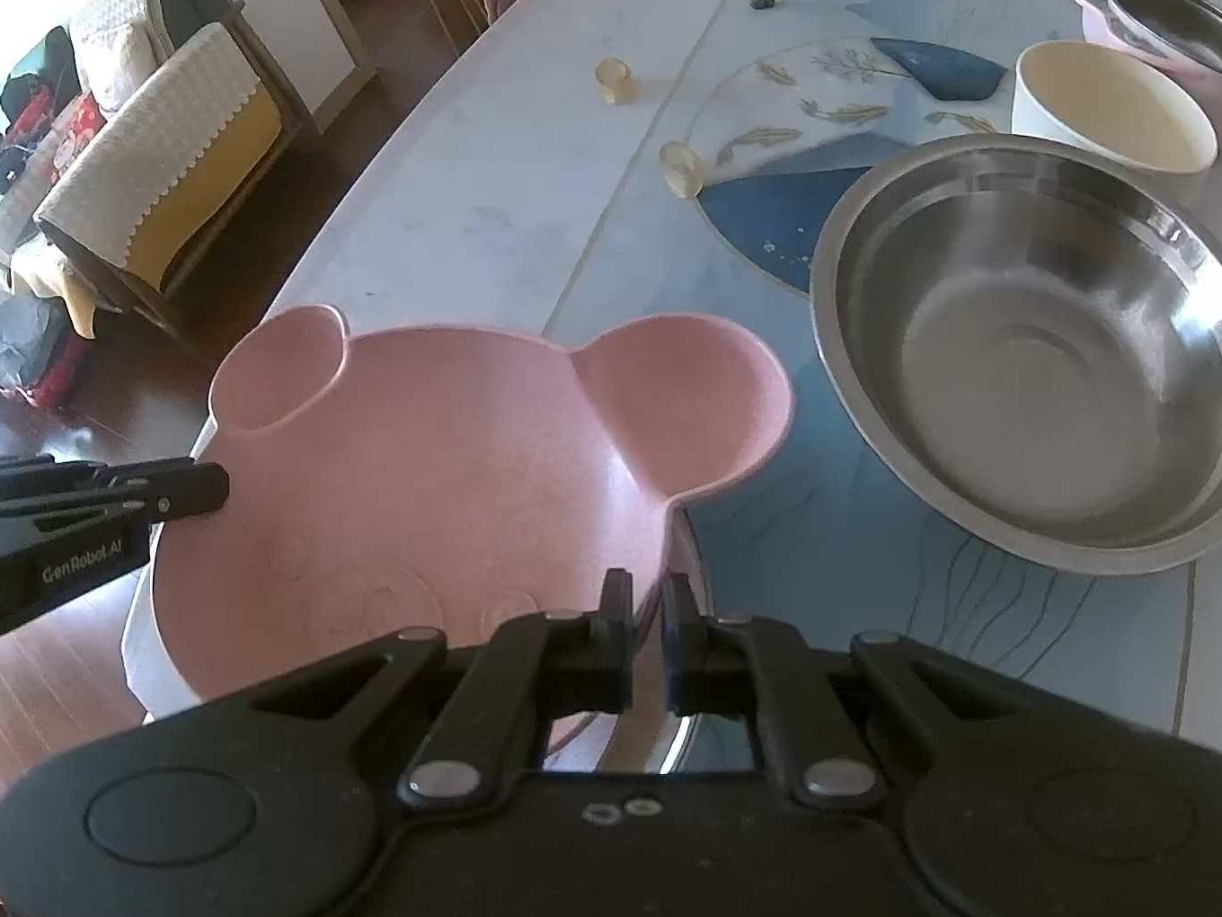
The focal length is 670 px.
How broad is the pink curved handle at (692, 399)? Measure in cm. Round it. 5
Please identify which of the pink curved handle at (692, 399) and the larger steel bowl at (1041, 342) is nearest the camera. pink curved handle
